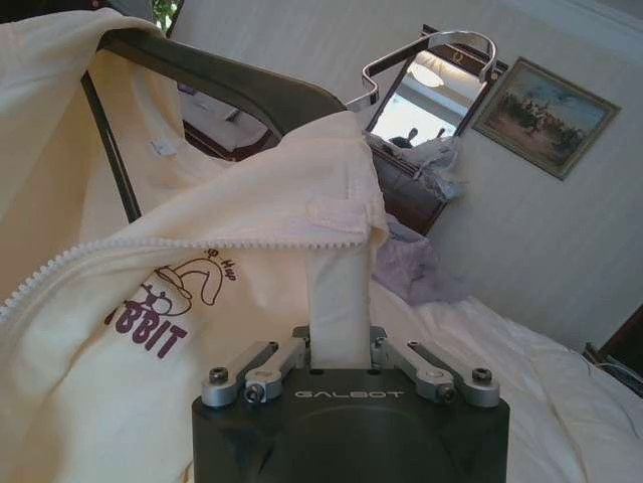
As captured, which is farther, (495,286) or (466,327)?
(495,286)

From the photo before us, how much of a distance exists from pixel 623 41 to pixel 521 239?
1472 mm

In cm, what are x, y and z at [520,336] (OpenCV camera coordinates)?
(68.7, 31.3, 131.9)

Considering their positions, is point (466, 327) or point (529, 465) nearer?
point (529, 465)

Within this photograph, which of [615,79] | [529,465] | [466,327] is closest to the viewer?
[529,465]

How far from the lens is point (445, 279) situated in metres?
1.237

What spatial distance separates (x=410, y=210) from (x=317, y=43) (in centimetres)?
169.9

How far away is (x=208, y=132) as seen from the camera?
3064mm

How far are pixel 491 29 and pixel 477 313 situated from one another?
2572 mm

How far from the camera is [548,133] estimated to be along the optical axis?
285.4 centimetres

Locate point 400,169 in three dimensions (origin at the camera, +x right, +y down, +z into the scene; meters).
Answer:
(0.596, -0.527, 2.814)

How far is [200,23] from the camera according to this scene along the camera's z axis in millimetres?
3702

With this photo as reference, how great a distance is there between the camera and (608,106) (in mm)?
2714

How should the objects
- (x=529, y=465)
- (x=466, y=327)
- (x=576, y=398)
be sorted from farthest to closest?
(x=466, y=327)
(x=576, y=398)
(x=529, y=465)

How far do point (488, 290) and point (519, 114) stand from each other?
1.349 metres

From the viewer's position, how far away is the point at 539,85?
2.842 metres

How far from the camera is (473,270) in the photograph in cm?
312.7

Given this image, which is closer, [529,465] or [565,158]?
[529,465]

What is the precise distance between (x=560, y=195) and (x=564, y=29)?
1164 mm

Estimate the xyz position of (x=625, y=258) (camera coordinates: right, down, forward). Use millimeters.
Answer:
(2186, 104, 2769)

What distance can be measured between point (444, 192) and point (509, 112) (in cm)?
87.0

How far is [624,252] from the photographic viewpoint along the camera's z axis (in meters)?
2.768

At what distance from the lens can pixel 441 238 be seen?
10.456 feet
